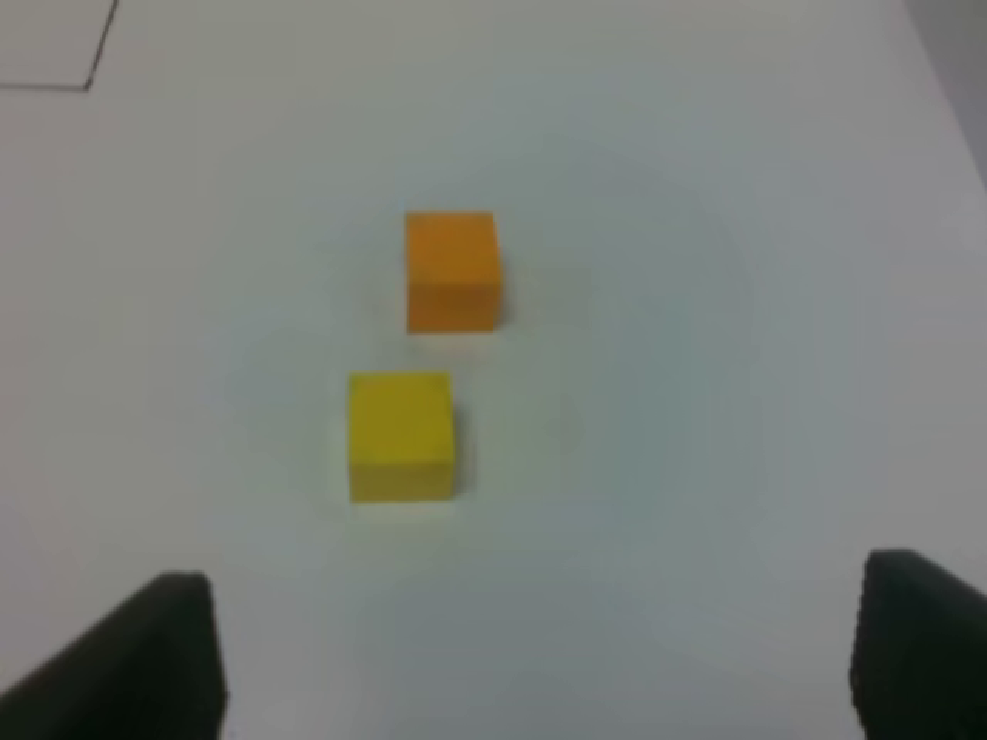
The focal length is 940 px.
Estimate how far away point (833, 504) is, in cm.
40.7
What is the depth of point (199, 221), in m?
0.45
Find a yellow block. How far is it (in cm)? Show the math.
Position in the image: (403, 437)
Opposite edges: (402, 372), (402, 501)
Size in pixels = 501 − 372 = 129 px
Physical size ≈ 5.2 cm
Depth = focal length × physical size ÷ size in pixels = 940 × 5.2 ÷ 129 = 37.9 cm
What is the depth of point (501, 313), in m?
0.44
